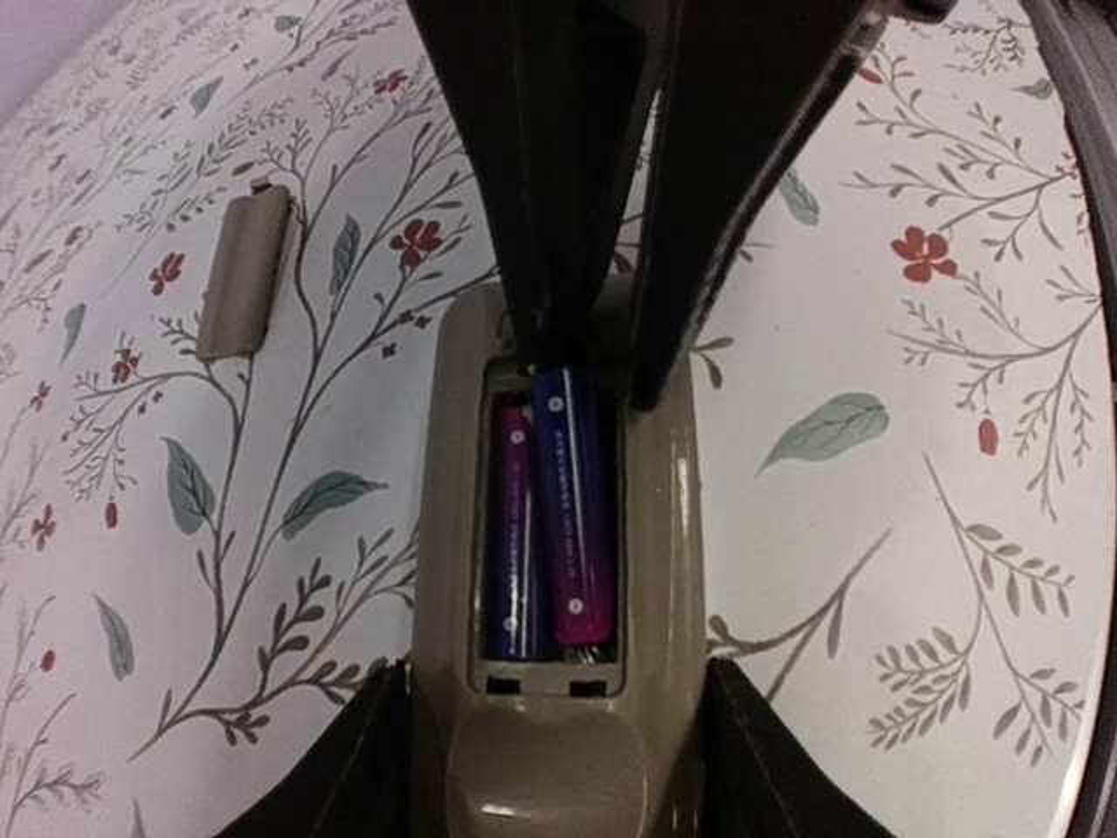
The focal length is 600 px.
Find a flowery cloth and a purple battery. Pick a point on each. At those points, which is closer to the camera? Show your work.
Flowery cloth: at (212, 524), depth ≈ 12.6 cm
Purple battery: at (571, 479), depth ≈ 9.1 cm
Compare the depths: 9.1 < 12.6
Closer: purple battery
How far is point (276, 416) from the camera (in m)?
0.136
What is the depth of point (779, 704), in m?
0.093
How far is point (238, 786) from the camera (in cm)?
9.9
